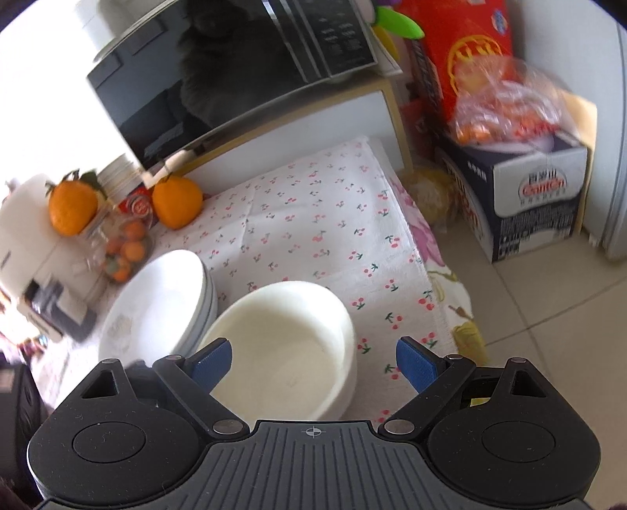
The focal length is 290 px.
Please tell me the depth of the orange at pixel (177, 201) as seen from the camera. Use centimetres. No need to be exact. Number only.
45

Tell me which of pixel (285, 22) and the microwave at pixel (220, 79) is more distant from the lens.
microwave at pixel (220, 79)

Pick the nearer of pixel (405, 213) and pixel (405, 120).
pixel (405, 213)

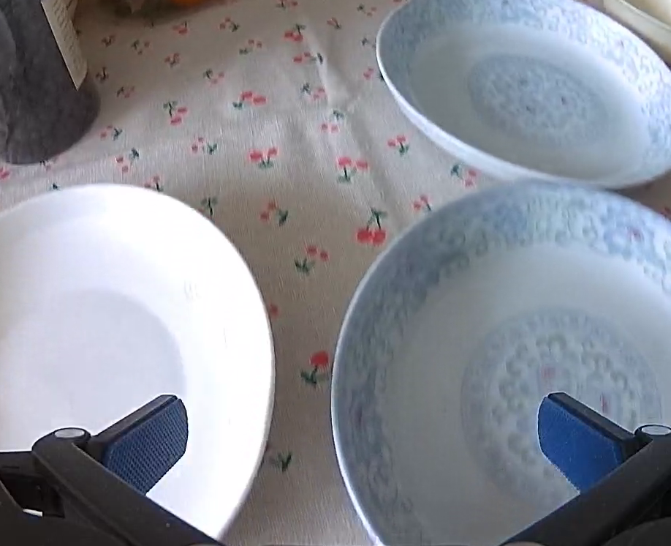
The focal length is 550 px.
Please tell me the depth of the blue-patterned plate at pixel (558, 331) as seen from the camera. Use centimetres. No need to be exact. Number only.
20

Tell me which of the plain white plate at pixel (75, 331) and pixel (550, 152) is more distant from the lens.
pixel (550, 152)

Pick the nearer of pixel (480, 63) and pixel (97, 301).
pixel (97, 301)

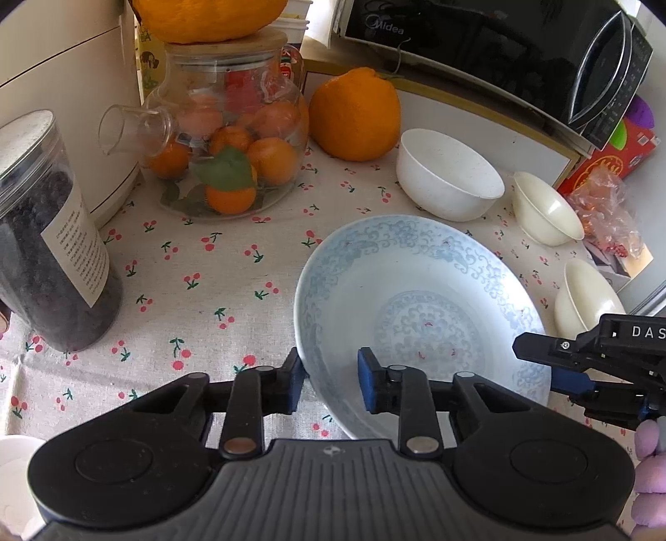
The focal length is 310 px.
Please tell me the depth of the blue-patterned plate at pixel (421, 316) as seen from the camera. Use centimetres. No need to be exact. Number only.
20

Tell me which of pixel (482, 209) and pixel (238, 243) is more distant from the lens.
pixel (482, 209)

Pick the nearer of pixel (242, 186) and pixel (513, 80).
pixel (242, 186)

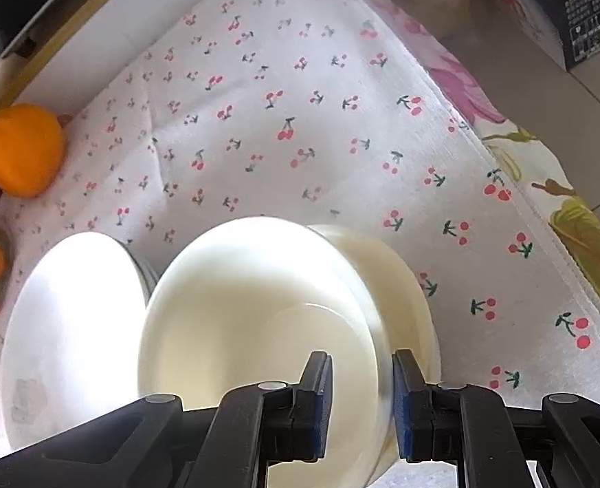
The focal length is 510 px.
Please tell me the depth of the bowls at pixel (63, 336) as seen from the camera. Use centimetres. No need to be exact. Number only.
34

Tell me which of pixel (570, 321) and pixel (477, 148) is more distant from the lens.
pixel (477, 148)

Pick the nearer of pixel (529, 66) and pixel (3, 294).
pixel (3, 294)

